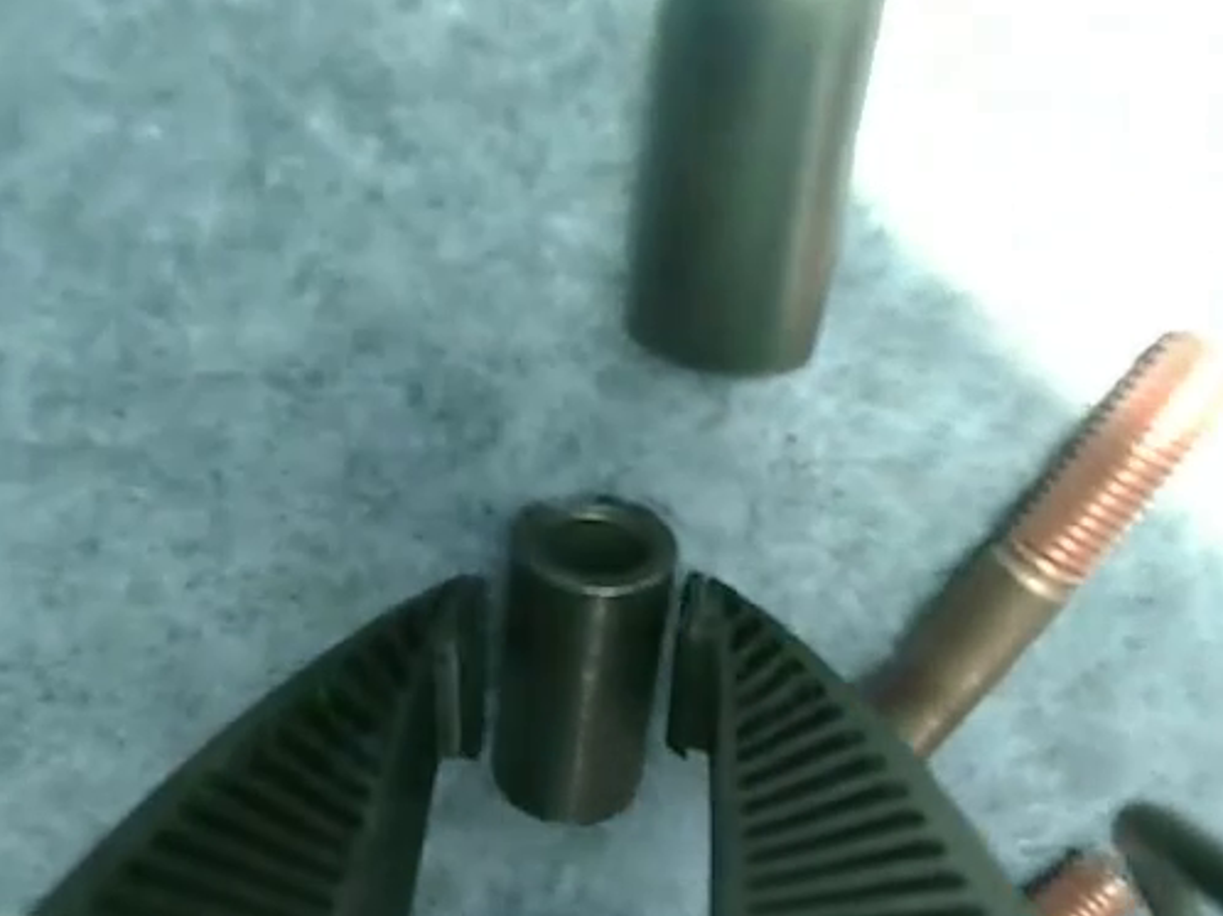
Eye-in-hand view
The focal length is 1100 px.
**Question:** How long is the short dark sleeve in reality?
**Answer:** 3.7 cm

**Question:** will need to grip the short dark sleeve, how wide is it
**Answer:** 1.8 cm

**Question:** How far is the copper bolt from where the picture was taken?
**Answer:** 11.5 cm

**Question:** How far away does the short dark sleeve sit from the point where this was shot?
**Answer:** 11.3 cm

